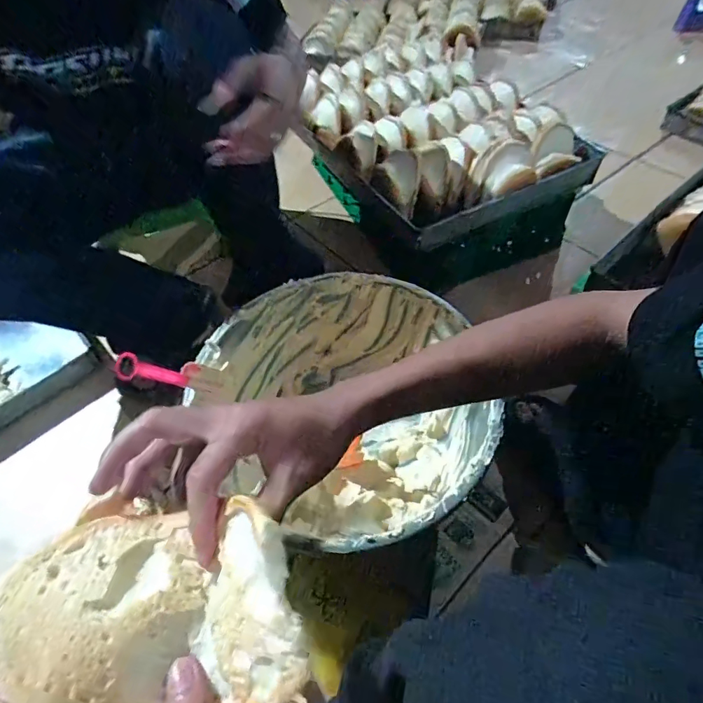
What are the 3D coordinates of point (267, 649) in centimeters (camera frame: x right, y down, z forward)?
(-4.1, 14.5, 21.8)

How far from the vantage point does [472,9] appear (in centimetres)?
192.2

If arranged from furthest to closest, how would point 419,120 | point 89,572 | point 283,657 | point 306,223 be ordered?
point 306,223
point 419,120
point 89,572
point 283,657

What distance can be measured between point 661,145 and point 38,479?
163.1 centimetres

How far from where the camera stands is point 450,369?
354mm

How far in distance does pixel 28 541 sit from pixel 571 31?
245.3 cm

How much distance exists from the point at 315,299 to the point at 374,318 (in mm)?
104

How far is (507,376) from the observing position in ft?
1.198

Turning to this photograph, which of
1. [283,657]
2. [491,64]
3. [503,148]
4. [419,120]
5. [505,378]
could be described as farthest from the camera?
[491,64]

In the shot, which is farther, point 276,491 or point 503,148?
point 503,148

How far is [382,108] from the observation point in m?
0.969

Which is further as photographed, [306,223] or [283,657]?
[306,223]

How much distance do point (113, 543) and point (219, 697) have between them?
0.328ft

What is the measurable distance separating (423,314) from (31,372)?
2.366 ft

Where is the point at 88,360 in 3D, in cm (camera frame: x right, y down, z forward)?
(-48.5, 1.6, 82.5)

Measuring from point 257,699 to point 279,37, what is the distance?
2.719 feet

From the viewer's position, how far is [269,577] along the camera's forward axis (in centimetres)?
22.1

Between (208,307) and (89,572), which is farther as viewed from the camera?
(208,307)

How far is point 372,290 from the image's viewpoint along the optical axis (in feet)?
2.319

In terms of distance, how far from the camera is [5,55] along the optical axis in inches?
23.70

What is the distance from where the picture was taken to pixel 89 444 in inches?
29.14

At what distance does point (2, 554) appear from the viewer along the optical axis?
642 millimetres

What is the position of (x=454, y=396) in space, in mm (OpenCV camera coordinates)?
(84, 37, 369)
